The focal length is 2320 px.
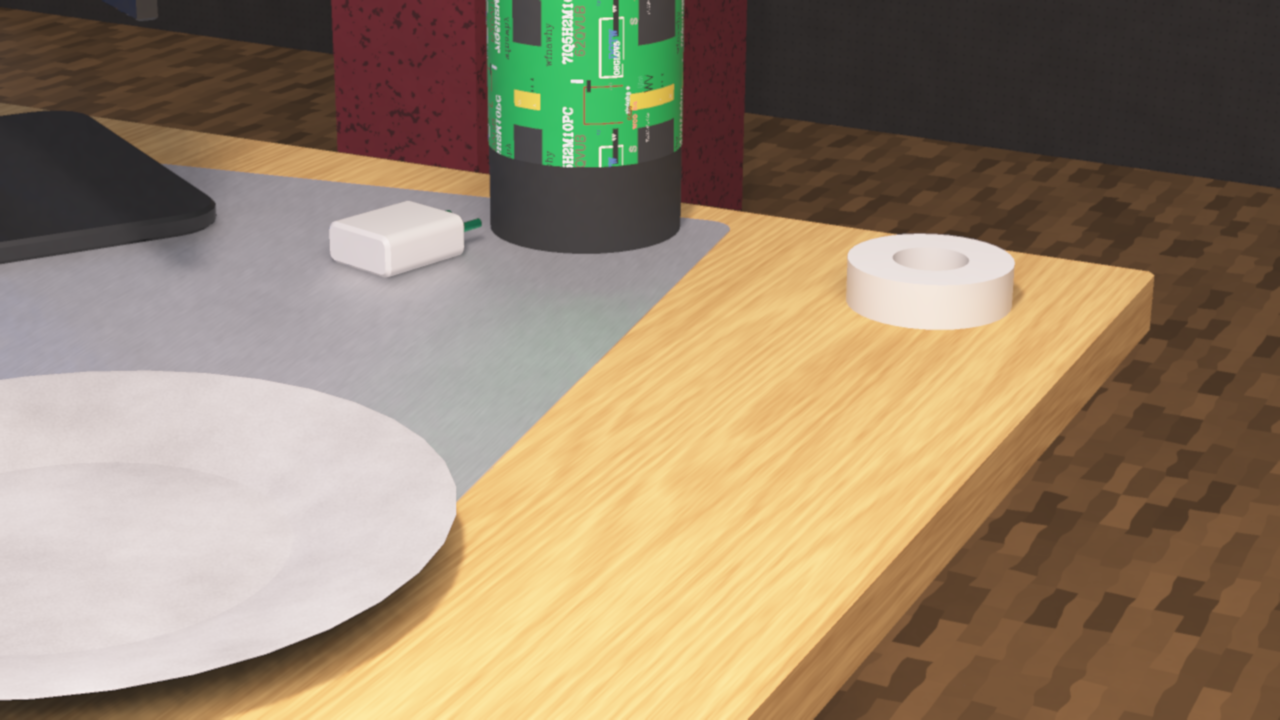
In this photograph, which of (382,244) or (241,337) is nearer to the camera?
(241,337)

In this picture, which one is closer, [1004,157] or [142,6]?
[142,6]

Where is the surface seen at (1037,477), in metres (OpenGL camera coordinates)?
(0.428, -0.127, -2.497)

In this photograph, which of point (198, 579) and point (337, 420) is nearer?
point (198, 579)

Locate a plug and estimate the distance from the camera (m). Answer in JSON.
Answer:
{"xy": [398, 238], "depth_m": 0.993}

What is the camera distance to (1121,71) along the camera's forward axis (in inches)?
142.43

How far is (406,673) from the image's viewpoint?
0.665 meters

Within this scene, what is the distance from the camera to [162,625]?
0.681 metres

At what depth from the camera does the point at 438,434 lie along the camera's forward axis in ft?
2.728

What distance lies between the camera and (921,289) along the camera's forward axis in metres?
0.937

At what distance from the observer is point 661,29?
3.317ft

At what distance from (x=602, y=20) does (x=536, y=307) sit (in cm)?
13.1

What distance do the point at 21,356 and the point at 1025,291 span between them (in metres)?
0.415

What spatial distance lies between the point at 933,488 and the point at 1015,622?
142.0 centimetres

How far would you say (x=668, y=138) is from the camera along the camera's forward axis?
3.391 feet

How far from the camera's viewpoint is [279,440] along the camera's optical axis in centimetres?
79.6

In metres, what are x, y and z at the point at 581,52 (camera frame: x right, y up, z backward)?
(-0.025, 0.132, -0.998)

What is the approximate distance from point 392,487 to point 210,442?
85 millimetres
